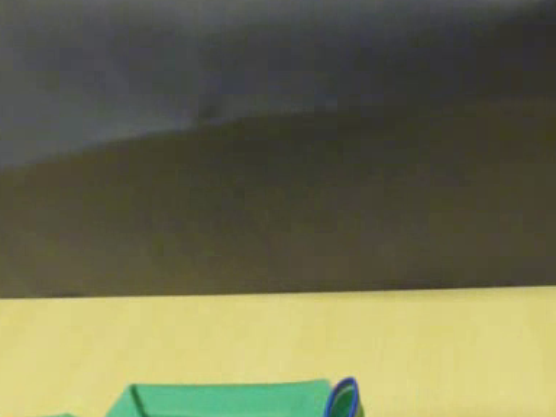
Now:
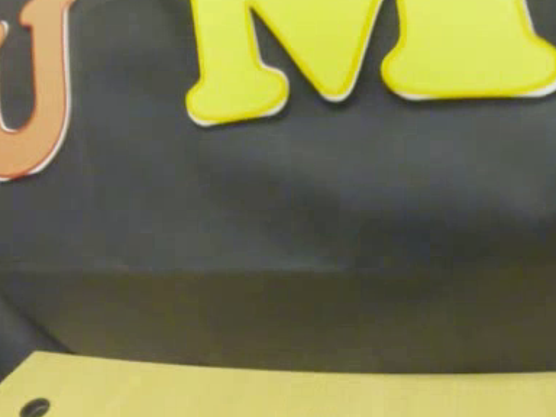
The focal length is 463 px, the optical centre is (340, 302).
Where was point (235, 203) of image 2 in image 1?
[56, 67]
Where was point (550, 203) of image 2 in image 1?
out of view
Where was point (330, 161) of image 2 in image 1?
out of view
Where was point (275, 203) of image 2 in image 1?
[99, 53]
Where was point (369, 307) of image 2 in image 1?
[249, 192]
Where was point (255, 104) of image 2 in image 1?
out of view
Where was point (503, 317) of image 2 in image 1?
[459, 198]
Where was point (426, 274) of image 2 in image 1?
[322, 126]
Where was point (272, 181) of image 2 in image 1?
[94, 25]
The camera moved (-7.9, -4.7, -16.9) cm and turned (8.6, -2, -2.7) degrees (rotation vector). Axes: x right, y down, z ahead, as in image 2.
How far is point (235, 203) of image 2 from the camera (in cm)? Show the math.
Same point in image 1: (56, 67)
Lens distortion: too large to triangulate
Depth by eye ≈ 44.4 cm
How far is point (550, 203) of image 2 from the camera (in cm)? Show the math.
Same point in image 1: out of view, so can't triangulate
Depth by eye ≈ 36.5 cm
